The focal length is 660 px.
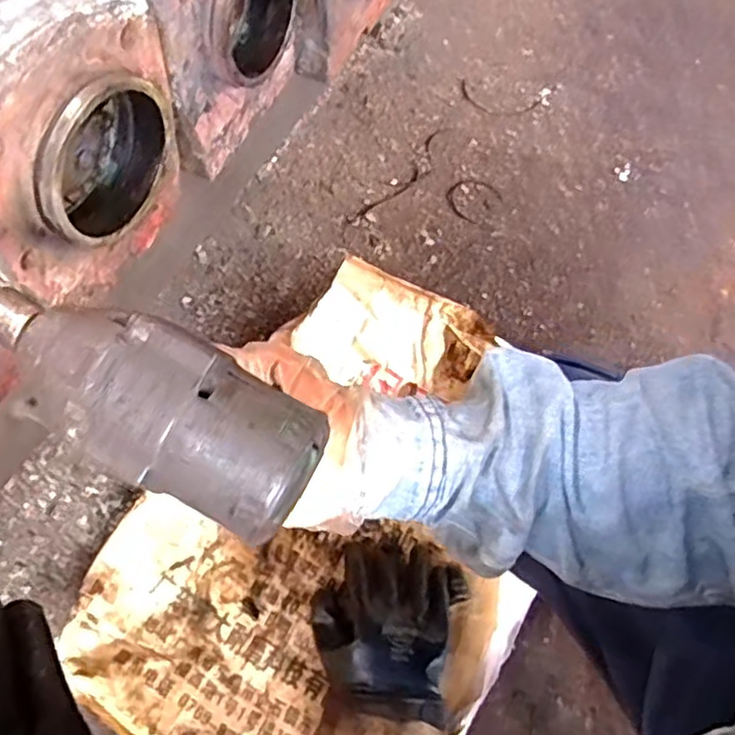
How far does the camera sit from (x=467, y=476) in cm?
32.1

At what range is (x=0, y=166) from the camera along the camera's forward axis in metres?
0.331

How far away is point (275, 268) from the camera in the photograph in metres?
1.011

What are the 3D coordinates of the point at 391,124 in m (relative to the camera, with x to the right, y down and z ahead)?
(0.044, -0.449, 1.196)

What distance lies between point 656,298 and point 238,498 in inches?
38.22

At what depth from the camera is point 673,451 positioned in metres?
0.326

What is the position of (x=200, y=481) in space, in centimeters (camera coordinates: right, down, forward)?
(-6.1, 4.1, 24.5)

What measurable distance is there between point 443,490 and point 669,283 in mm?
896

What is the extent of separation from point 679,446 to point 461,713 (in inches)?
18.82

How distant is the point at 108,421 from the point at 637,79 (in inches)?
58.97

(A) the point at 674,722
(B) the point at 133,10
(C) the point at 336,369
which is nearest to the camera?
(B) the point at 133,10

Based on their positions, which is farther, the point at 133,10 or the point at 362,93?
the point at 362,93

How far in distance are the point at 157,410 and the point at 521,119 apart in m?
1.199

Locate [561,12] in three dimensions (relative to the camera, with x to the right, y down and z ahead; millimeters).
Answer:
(460, -845, 1525)

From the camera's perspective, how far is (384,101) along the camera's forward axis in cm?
122.8

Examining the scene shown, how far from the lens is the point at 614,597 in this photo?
0.371m

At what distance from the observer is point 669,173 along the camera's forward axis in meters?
1.222

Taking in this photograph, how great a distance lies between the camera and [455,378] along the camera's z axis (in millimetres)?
907

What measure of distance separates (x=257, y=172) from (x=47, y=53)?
79.8cm

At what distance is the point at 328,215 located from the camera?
108.0 centimetres

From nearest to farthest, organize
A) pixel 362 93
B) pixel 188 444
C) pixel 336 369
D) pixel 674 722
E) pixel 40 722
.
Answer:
pixel 188 444, pixel 40 722, pixel 674 722, pixel 336 369, pixel 362 93

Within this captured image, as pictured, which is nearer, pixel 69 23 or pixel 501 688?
pixel 69 23

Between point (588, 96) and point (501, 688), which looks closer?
point (501, 688)
